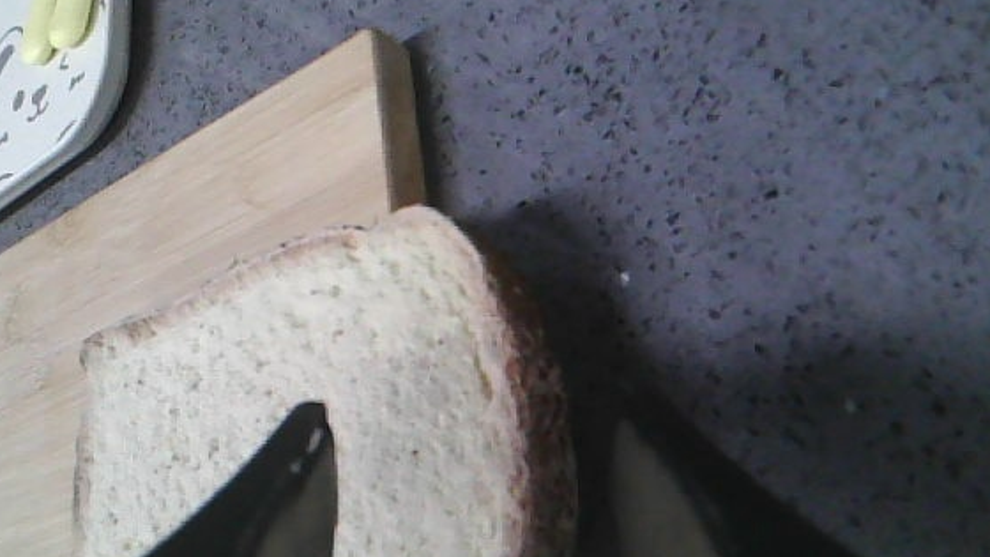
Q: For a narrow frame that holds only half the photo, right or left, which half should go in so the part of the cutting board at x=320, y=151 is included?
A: left
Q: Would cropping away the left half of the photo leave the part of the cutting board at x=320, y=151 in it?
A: no
